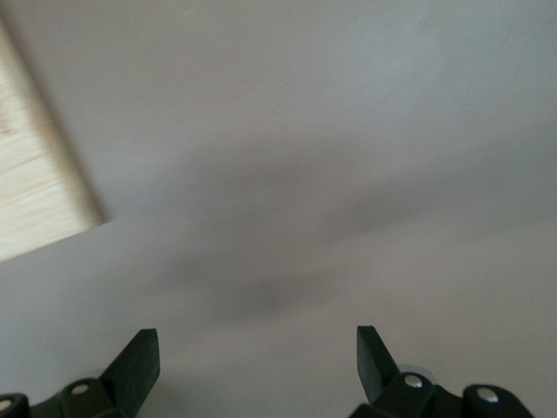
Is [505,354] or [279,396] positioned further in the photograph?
[279,396]

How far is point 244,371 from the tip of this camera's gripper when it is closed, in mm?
155

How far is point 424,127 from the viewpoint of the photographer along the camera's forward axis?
0.228 metres

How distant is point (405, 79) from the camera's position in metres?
0.222

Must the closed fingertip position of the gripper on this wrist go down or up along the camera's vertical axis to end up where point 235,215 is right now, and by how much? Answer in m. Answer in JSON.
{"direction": "up", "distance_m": 0.056}

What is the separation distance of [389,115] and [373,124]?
12 millimetres

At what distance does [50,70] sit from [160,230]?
0.467 feet

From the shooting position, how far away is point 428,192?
238 millimetres

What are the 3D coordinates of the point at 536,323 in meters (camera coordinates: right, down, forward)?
(0.194, 0.086, 0.253)

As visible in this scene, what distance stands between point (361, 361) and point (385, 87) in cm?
17.2

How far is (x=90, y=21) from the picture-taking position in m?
0.235

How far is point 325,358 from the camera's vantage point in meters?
0.282

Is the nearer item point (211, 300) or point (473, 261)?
point (473, 261)

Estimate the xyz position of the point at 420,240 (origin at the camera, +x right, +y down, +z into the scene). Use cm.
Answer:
(10.3, 2.2, 24.8)

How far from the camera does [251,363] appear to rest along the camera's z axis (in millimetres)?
291

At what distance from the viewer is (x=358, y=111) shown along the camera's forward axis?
230 mm

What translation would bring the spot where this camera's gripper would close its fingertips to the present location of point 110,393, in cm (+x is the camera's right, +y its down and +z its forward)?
(-4.5, 0.1, -5.3)

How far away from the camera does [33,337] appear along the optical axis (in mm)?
308

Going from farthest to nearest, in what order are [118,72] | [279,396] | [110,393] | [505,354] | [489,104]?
[279,396]
[505,354]
[118,72]
[489,104]
[110,393]

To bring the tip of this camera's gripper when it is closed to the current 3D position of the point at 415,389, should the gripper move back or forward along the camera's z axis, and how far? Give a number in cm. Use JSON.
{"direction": "back", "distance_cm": 6.4}

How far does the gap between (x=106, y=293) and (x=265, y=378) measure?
15.6 centimetres

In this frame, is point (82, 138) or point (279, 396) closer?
point (82, 138)

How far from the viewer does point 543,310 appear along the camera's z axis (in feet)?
0.820

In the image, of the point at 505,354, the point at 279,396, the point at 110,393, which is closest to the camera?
the point at 110,393

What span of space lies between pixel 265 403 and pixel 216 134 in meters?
0.238

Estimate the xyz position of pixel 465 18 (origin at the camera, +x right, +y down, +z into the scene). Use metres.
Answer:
(0.116, -0.120, 0.209)

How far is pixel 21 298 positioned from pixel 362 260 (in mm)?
300
